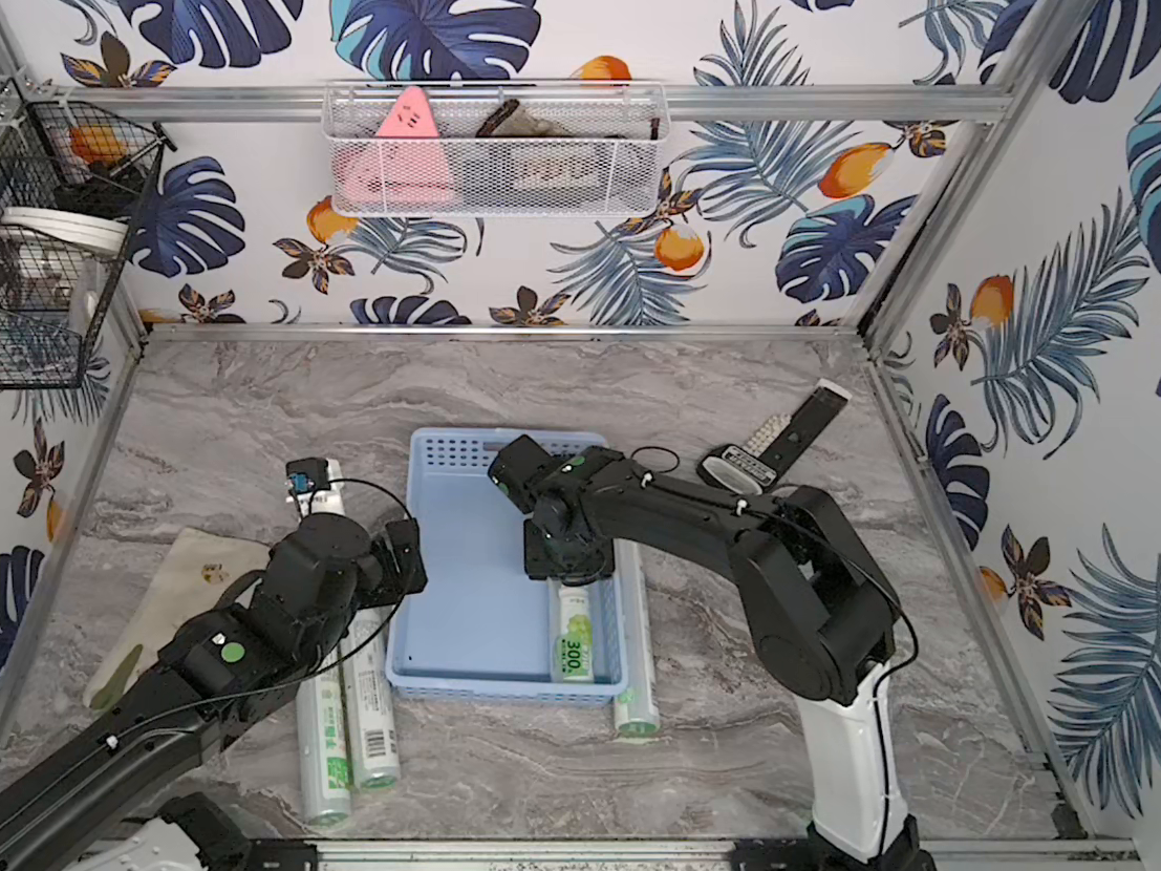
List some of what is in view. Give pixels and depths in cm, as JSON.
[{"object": "black handheld remote tool", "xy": [778, 440], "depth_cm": 110.0}, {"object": "pink triangular item", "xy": [401, 164], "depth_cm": 88.3}]
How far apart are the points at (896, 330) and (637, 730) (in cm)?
77.3
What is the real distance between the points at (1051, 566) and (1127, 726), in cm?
18.1
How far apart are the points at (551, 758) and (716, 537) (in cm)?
39.3
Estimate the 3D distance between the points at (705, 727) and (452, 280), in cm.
71.5
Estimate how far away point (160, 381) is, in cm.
118.1
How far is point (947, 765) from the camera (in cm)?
83.3
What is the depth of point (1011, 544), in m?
0.970
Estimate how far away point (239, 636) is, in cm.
56.4
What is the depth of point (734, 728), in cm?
86.4
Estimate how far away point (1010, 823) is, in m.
0.799
